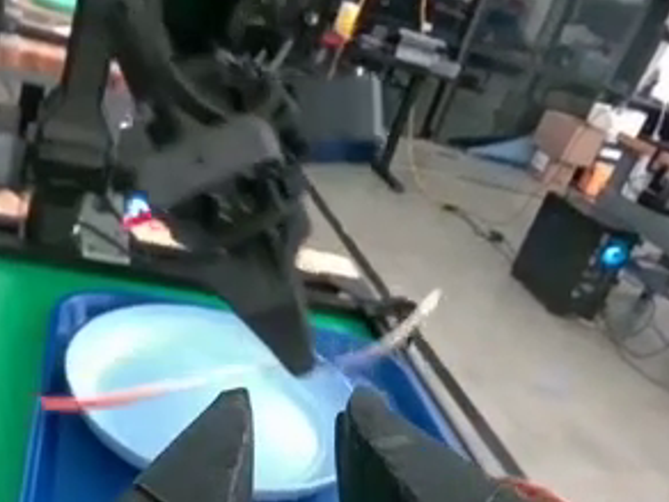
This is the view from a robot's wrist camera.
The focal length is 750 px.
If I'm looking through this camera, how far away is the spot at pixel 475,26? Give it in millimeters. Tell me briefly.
The spot at pixel 475,26 sits 5172 millimeters from the camera.

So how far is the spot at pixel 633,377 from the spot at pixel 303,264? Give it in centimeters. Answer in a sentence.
Measured in 3D, the distance from the spot at pixel 633,377 to the spot at pixel 303,264 is 276.1 centimeters.

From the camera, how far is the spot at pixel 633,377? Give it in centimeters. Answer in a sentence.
From the lens, the spot at pixel 633,377 is about 332.9 centimeters away.

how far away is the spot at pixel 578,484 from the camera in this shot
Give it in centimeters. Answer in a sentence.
Seen from the camera, the spot at pixel 578,484 lies at a depth of 240.2 centimeters.

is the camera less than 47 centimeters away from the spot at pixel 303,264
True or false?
False.

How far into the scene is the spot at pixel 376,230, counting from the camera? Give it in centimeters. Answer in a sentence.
In camera coordinates, the spot at pixel 376,230 has a depth of 396.4 centimeters.

